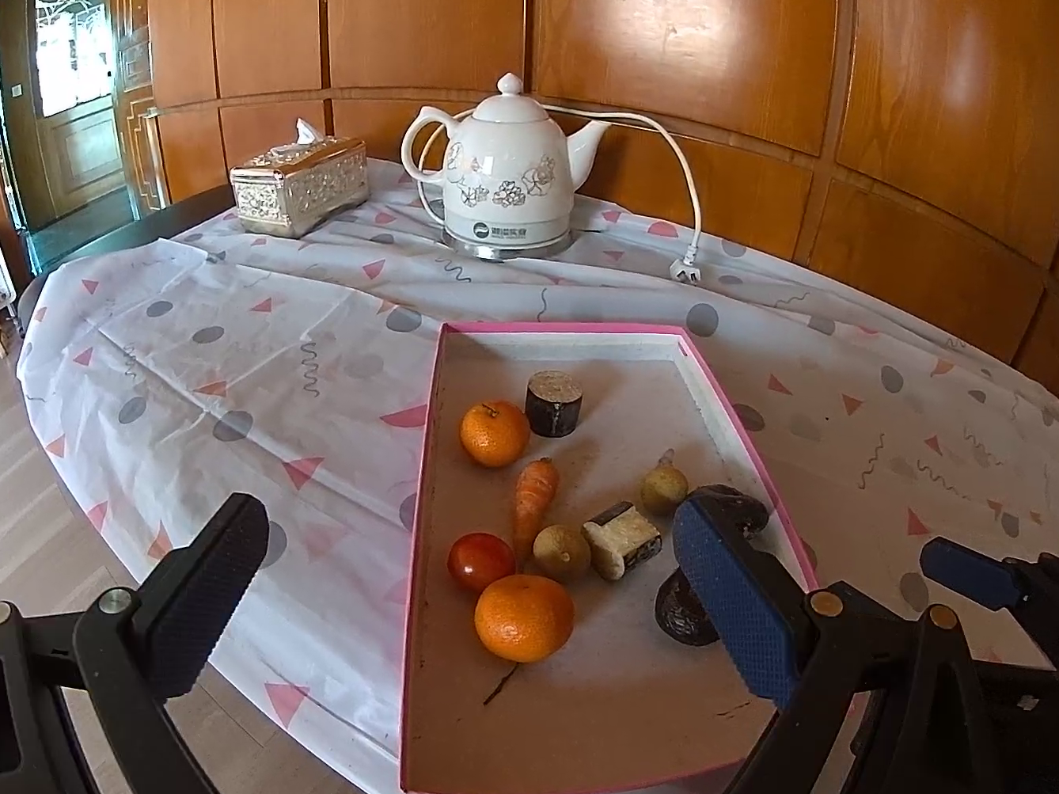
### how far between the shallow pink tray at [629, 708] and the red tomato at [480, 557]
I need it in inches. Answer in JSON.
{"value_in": 3.9}

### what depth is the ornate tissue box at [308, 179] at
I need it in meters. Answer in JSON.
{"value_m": 0.576}

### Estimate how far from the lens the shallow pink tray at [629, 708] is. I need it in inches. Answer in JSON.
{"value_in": 6.3}

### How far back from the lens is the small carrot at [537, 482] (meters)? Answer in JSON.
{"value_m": 0.246}

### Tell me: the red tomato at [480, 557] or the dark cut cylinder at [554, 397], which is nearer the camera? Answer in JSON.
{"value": "red tomato"}

